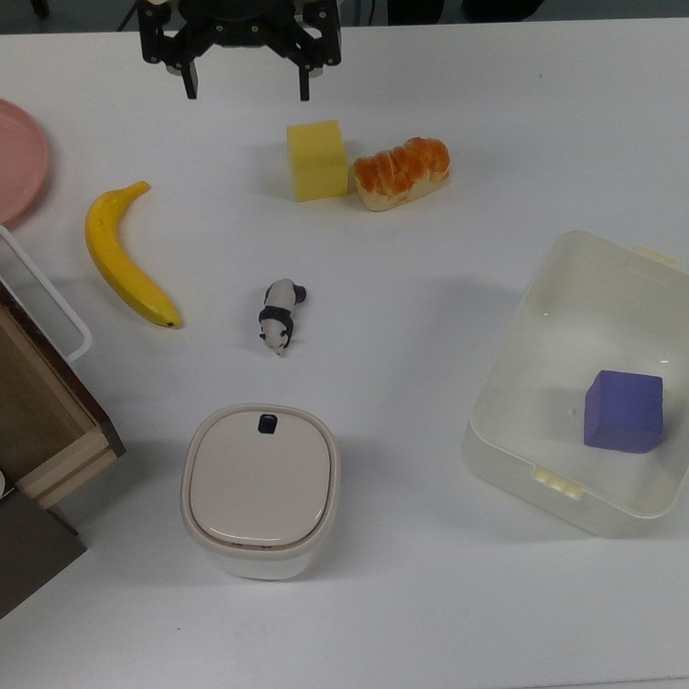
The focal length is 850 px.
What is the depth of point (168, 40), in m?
0.665
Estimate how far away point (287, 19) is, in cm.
62.4
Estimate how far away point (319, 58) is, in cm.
66.8
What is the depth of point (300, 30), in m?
0.662
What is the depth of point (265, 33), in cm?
62.6
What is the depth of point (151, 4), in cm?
61.3
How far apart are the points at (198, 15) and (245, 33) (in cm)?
3.6
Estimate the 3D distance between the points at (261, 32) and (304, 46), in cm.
5.4
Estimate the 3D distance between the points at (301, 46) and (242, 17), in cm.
9.1
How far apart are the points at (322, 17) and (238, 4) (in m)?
0.069
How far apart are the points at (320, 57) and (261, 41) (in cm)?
5.2
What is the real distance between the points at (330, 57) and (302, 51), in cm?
2.2
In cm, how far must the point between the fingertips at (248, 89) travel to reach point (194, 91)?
4.4
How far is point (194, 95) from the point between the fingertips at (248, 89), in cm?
4.5
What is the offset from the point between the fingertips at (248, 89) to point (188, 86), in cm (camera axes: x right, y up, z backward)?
-4.7, -0.3, 1.8
